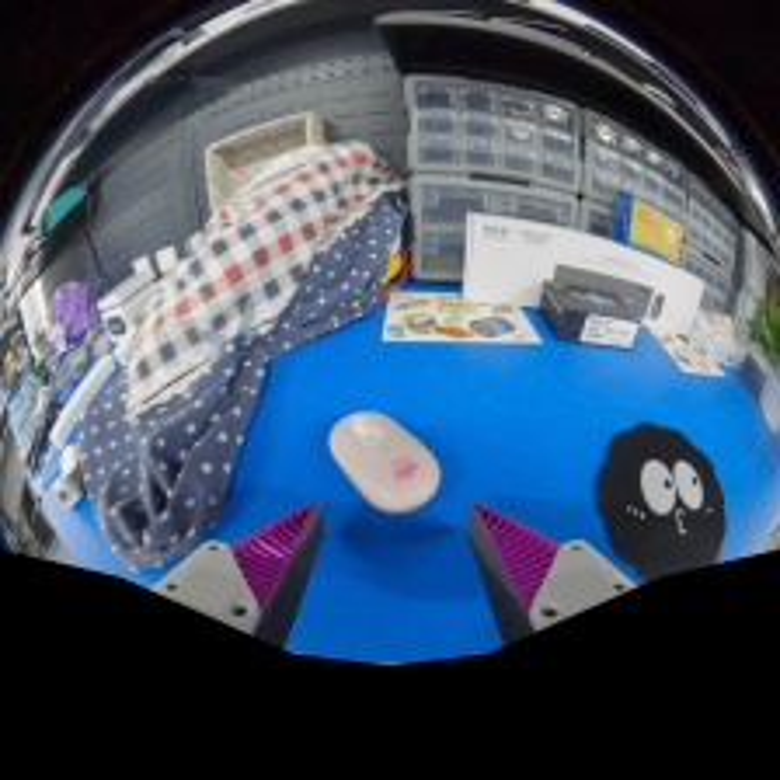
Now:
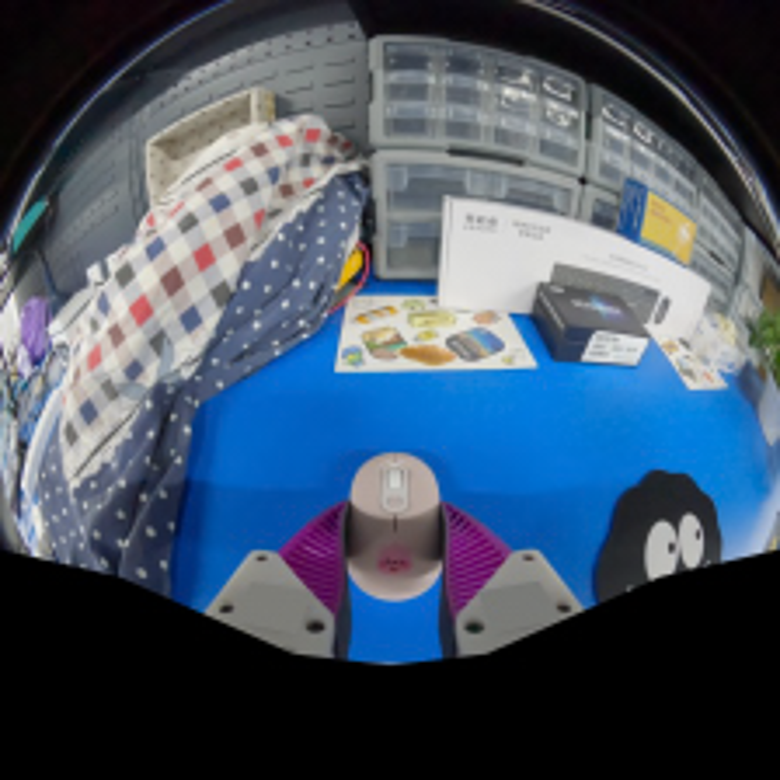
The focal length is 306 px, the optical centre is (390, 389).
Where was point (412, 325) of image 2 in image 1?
[442, 312]
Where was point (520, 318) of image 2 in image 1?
[530, 310]
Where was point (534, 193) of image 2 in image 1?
[539, 209]
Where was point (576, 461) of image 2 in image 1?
[573, 406]
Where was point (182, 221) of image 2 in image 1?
[268, 214]
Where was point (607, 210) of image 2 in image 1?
[602, 220]
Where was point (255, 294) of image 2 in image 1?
[322, 277]
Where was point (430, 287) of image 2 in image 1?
[456, 287]
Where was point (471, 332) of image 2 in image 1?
[489, 319]
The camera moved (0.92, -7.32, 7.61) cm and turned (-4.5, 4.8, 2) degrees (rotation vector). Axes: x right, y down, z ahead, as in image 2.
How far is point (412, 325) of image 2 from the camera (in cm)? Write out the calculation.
In image 1: (442, 312)
Lens distortion: small
Without the rotation = (442, 312) rotated by (4.5, -4.8, -2) degrees = (414, 285)
Shift in y = 285 − 325 = -40 px
Pixels from centre = 285 − 389 = -104 px
Depth = (focal length × move down − pixels from centre × move ahead) / shift = (306 × (-7.32) − (-104) × 7.61) / (-40) = (-2239.92 − (-791.44)) / (-40) = -1448.48 / (-40) = 36.2 cm
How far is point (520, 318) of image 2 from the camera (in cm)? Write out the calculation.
In image 1: (530, 310)
Lens distortion: too large to triangulate
Depth ≈ 37.1 cm
